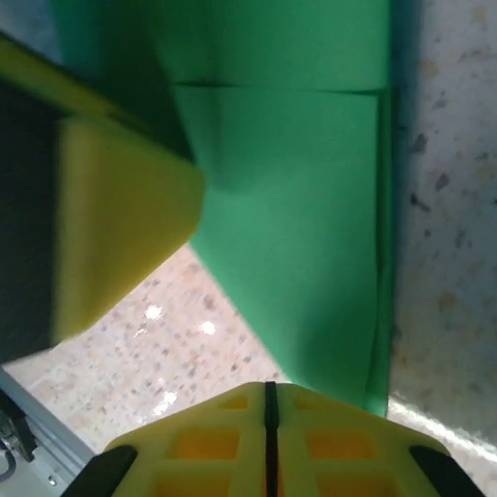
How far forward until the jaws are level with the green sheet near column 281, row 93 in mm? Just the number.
12
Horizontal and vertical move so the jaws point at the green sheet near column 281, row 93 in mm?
1 to the right and 65 up
